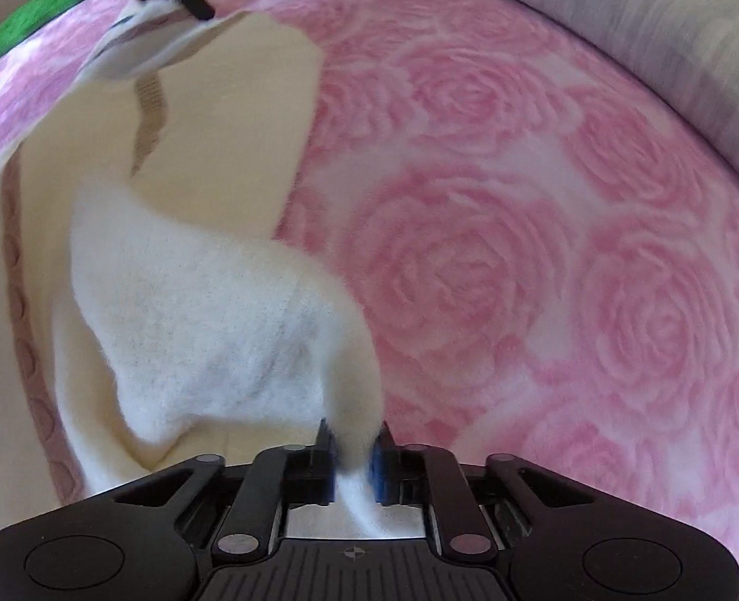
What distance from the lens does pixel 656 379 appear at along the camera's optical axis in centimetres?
15.0

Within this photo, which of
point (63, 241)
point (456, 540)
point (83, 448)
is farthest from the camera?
point (63, 241)

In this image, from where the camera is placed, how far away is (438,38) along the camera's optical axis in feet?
0.794

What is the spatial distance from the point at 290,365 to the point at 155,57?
0.287 m

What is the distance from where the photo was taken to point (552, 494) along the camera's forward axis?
71mm

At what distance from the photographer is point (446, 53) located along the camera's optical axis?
235 mm

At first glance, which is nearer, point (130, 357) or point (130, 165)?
point (130, 357)

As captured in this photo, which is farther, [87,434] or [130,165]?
[130,165]

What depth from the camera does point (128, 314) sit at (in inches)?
5.15

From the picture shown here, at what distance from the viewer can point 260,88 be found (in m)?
0.218

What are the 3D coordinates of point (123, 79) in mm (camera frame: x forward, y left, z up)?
(228, 188, 179)

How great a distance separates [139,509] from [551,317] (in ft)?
0.544

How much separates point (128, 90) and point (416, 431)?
11.51 inches

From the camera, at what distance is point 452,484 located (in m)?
0.075

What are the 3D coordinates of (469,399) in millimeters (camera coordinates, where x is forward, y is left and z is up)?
(147, -39, -38)

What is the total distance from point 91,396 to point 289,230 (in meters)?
0.114

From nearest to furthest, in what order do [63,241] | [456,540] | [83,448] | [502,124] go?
1. [456,540]
2. [83,448]
3. [63,241]
4. [502,124]

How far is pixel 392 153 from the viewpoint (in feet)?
0.644

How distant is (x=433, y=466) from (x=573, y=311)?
11.7 centimetres

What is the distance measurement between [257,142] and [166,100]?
0.084 metres

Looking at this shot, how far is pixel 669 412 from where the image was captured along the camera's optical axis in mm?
143

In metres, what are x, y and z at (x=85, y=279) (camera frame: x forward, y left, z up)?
(0.140, 0.124, 0.013)

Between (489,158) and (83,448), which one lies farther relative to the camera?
(489,158)
